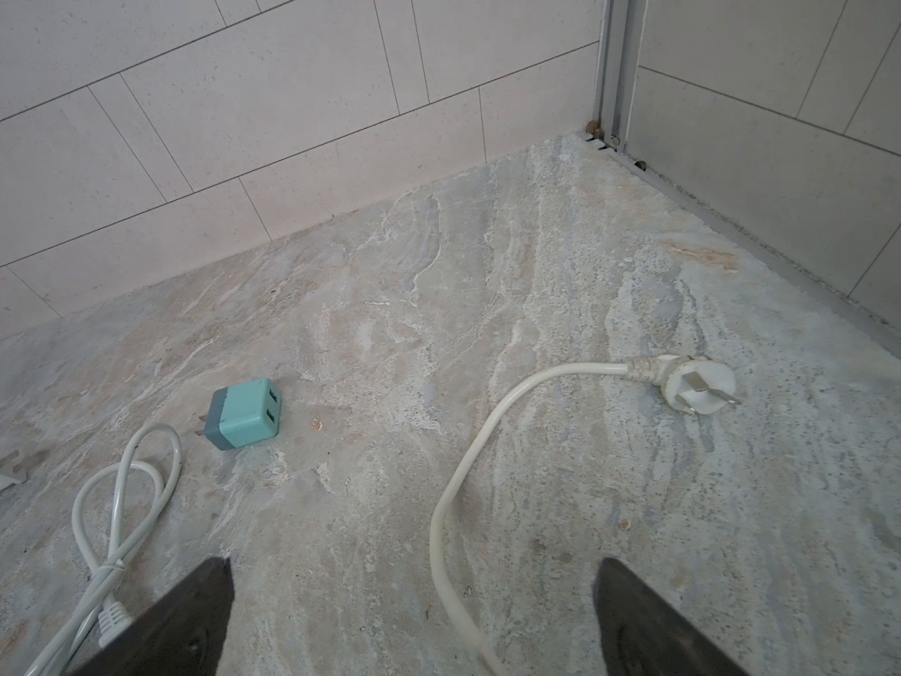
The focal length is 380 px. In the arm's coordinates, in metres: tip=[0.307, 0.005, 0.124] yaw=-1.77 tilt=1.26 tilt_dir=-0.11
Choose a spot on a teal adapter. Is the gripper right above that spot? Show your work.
Teal adapter: at (244, 409)
Where the gripper would land: (467, 664)
Offset right in the picture ≈ -0.140 m
Offset up in the picture ≈ 0.143 m
Picture right, in the arm's axes = (cos(yaw), sin(yaw)) = (cos(-1.77), sin(-1.77)) = (-0.198, -0.980)
Picture up, in the arm's axes = (-sin(yaw), cos(yaw)) = (0.980, -0.198)
Move = offset right · picture right + offset up · picture up = -0.140 · (-0.198, -0.980) + 0.143 · (0.980, -0.198) = (0.168, 0.109) m
New position = tip + move = (0.307, 0.005) + (0.168, 0.109) = (0.475, 0.114) m
Distance to move = √(0.168² + 0.109²) = 0.200 m
Lined up (within 0.02 m)? 0.200 ≥ 0.02, so no
